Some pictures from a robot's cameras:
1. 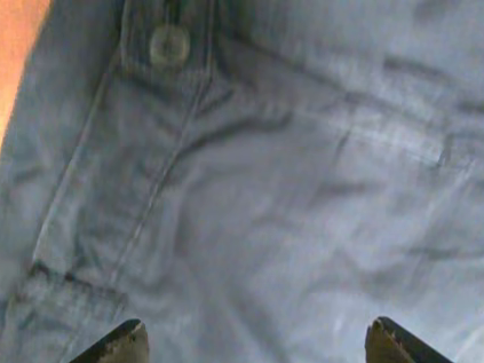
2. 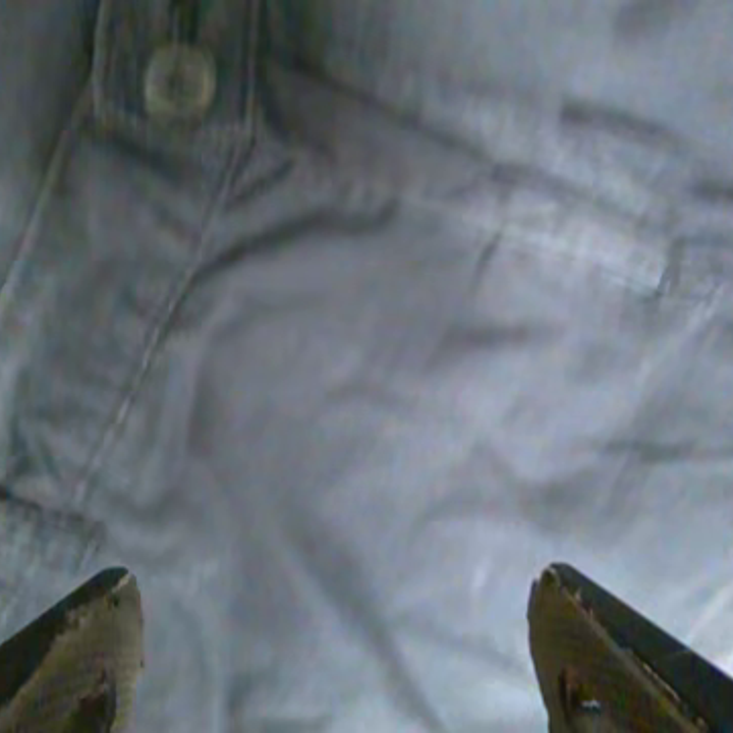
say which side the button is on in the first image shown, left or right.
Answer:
left
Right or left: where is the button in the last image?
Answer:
left
